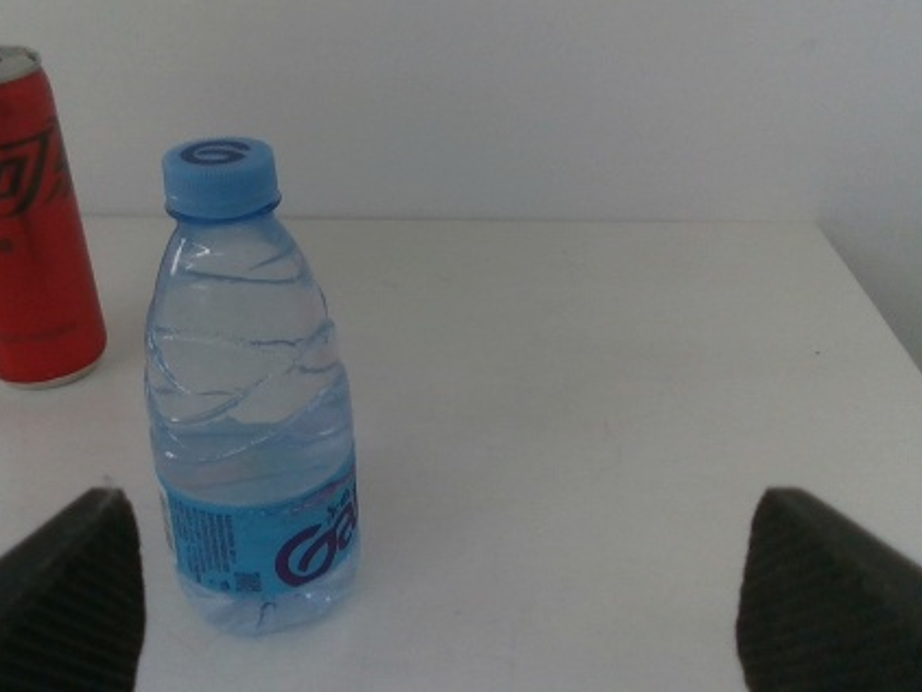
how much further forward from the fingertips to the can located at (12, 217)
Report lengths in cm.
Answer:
31cm
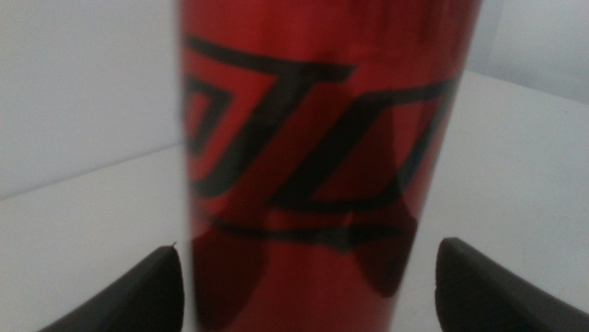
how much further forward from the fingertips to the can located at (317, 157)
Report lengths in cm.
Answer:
11cm
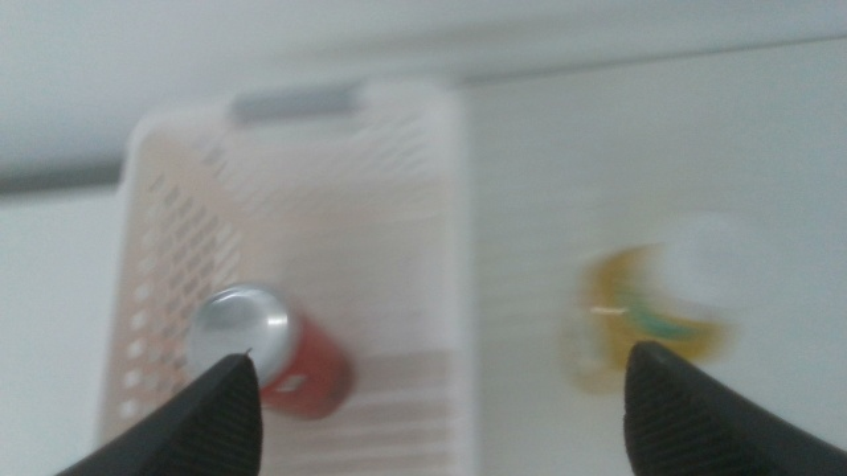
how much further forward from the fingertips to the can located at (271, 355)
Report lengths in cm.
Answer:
16cm
